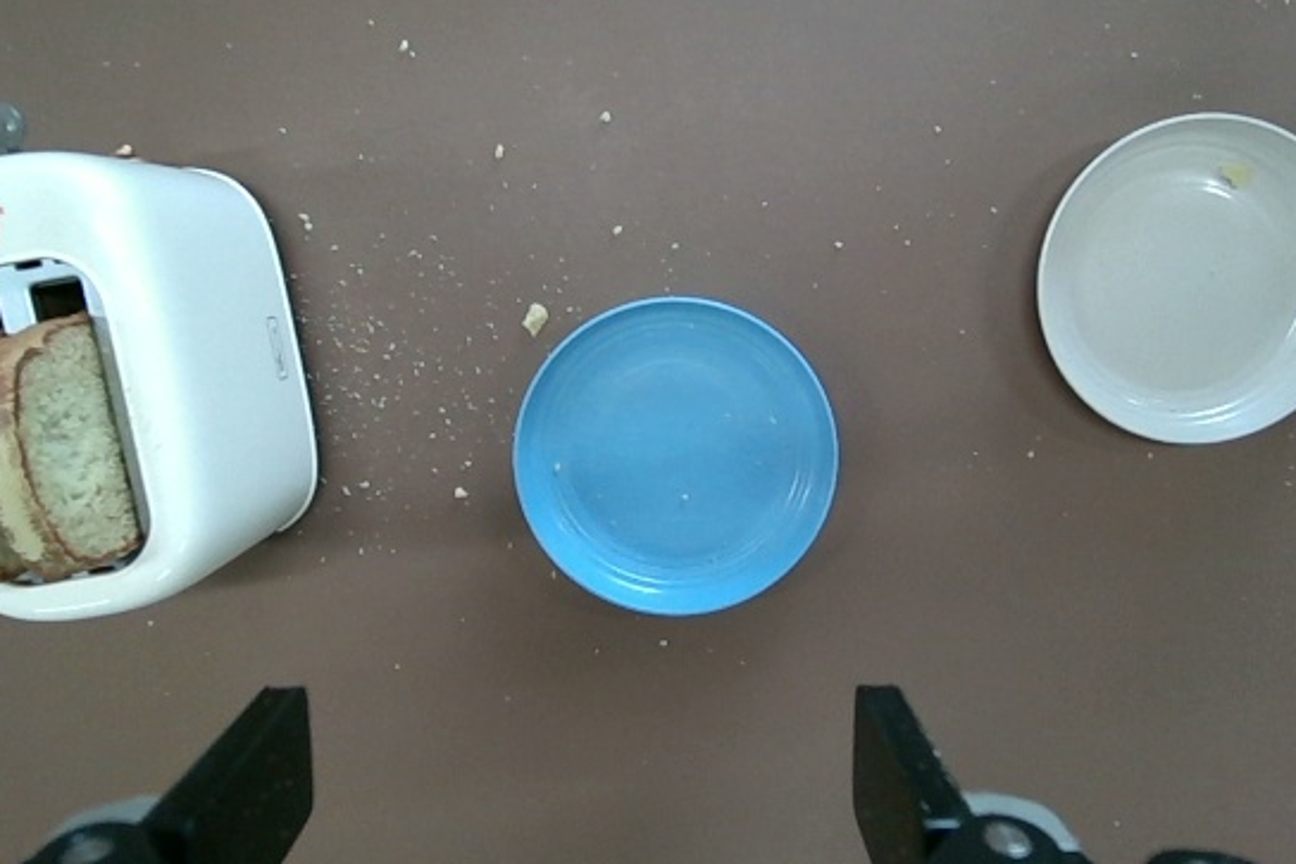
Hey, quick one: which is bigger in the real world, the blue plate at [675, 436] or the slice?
the blue plate
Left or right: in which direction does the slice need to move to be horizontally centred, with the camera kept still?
right
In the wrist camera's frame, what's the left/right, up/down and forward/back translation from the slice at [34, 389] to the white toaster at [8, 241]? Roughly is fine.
left 3cm, up 7cm, forward 3cm
